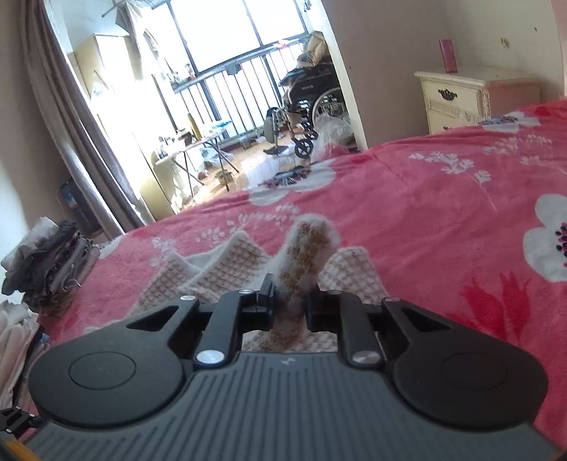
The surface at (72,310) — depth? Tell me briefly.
Relative to the camera, the surface at (72,310) sits at a depth of 47.0 centimeters.
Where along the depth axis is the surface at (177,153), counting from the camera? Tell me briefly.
From where the picture was taken, the surface at (177,153) is about 195.7 centimeters away.
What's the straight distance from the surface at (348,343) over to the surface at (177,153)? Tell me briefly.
From the surface at (348,343) to the surface at (177,153) it is 217.6 centimeters.
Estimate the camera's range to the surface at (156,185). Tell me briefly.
In this image, the depth of the surface at (156,185) is roughly 197.8 centimeters.
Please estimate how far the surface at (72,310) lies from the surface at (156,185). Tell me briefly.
The 3D distance between the surface at (72,310) and the surface at (156,185) comes to 168.3 centimeters.
